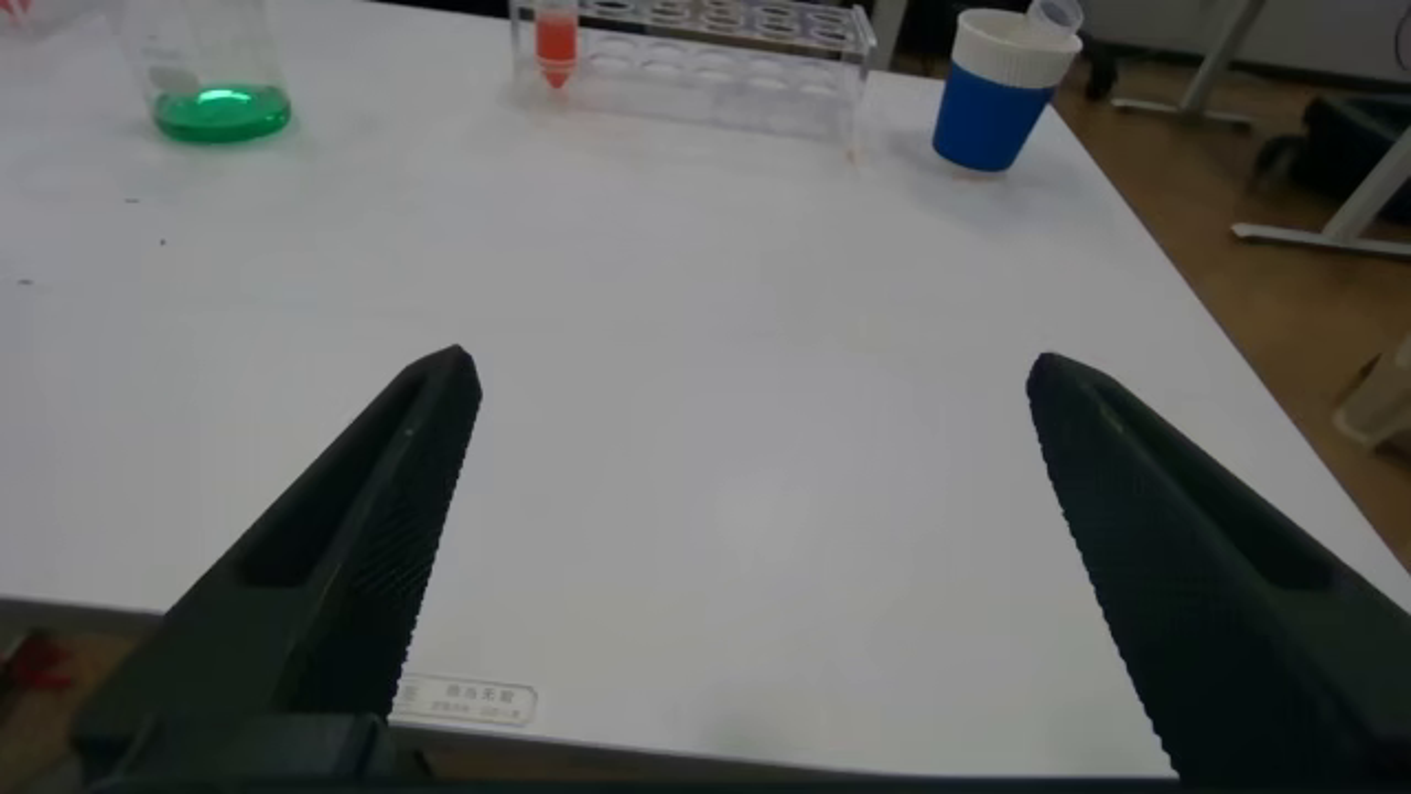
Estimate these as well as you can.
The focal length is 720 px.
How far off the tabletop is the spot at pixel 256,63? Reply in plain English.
Its height is 42 mm.
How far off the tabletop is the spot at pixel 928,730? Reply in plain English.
Its height is 0 mm.
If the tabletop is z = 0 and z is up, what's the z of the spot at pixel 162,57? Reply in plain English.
Its height is 49 mm.
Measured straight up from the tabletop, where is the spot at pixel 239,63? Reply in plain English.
Its height is 44 mm.
